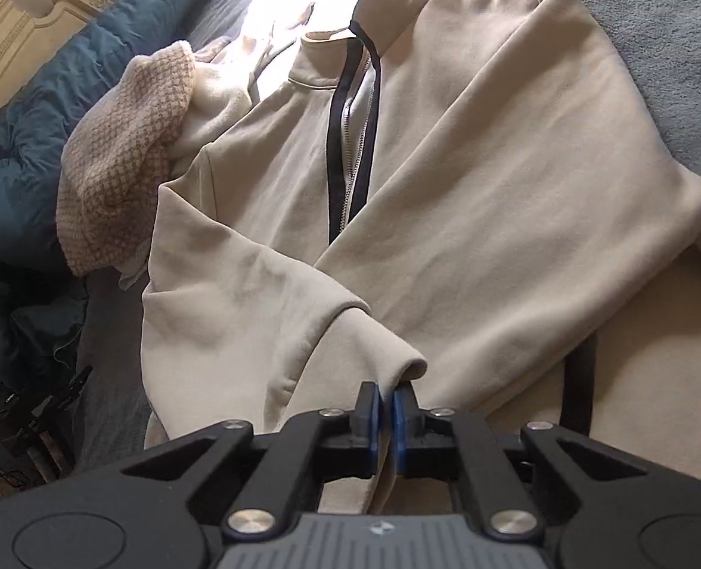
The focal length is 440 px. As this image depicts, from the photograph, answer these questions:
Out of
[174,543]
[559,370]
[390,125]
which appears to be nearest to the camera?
[174,543]

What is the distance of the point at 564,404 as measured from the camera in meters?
0.17

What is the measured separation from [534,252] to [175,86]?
0.51 metres

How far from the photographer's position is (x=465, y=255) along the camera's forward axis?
0.769ft

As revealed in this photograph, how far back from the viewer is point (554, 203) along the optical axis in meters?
0.20

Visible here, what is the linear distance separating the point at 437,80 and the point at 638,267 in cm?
20.2

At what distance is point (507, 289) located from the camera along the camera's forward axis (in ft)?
0.69

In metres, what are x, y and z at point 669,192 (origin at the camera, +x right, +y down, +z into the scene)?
(0.136, -0.040, 0.152)

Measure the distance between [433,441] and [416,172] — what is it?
210 mm

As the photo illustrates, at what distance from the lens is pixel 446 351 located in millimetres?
226

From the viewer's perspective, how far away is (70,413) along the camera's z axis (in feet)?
2.10

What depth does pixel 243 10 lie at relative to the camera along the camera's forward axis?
71.7cm

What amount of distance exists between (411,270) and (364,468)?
18.0 centimetres

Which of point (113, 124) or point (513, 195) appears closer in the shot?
point (513, 195)

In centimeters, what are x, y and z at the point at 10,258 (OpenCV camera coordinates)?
(-68.1, -5.1, 69.3)

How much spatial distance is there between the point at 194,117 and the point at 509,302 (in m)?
0.49

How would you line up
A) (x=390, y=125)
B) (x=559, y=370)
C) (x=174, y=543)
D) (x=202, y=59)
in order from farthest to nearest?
(x=202, y=59), (x=390, y=125), (x=559, y=370), (x=174, y=543)

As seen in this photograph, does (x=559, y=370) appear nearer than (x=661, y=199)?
No

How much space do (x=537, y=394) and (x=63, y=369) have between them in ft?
2.77

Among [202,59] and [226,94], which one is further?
[202,59]

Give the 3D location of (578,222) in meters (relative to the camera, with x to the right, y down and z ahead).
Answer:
(0.108, -0.030, 0.190)

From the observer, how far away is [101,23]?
922mm

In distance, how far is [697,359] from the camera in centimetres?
13.5
